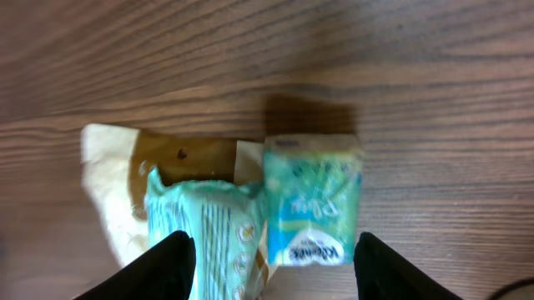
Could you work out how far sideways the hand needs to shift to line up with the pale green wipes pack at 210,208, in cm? Left by 3.2 centimetres
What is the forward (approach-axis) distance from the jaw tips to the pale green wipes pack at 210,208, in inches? About 2.1 inches
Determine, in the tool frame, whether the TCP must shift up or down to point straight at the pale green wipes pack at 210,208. Down
